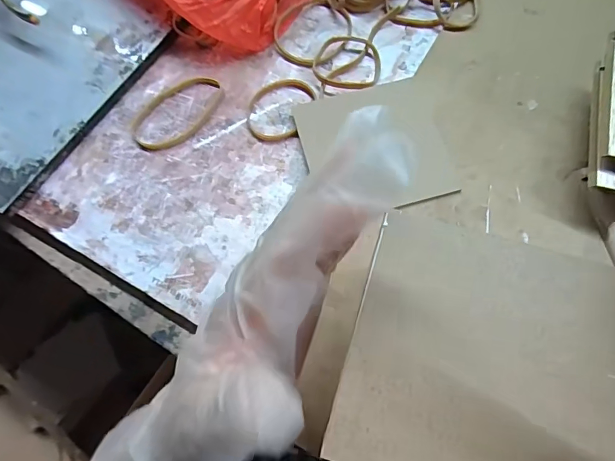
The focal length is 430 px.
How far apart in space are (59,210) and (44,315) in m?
0.47

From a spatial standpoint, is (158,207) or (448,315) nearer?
(448,315)

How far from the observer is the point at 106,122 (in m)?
0.36

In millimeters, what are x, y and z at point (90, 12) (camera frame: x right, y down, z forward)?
(-194, -195, 393)

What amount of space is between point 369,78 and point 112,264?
252 mm

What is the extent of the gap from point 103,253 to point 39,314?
496mm

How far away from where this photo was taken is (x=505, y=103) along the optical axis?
0.34 m

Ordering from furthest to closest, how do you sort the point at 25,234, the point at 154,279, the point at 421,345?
the point at 25,234
the point at 154,279
the point at 421,345

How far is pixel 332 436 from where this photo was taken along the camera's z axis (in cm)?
16.6

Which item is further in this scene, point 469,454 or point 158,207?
point 158,207

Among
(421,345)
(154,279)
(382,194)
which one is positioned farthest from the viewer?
(154,279)

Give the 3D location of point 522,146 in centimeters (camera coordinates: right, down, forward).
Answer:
(17.0, -6.6, 32.7)

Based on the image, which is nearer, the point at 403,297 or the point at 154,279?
the point at 403,297

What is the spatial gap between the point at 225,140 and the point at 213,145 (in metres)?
0.01

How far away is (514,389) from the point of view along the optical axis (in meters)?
0.17

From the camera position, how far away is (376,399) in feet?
0.56

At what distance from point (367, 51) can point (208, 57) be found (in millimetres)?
140

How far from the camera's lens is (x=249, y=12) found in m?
0.35

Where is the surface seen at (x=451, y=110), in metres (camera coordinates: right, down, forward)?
(0.117, -0.097, 0.340)

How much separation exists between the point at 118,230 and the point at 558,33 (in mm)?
399

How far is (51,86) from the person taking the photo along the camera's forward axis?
36.7cm

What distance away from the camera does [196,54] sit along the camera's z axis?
1.256 ft

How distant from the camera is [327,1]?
383 millimetres
